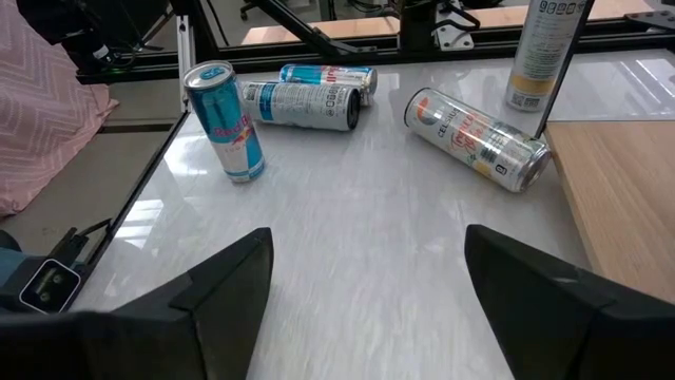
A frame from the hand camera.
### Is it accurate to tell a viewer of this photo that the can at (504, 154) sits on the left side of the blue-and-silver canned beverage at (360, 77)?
No

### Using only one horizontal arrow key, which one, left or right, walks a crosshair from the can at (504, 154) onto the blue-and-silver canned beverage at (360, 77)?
Left

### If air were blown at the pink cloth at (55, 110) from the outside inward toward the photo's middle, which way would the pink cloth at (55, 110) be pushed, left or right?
Right

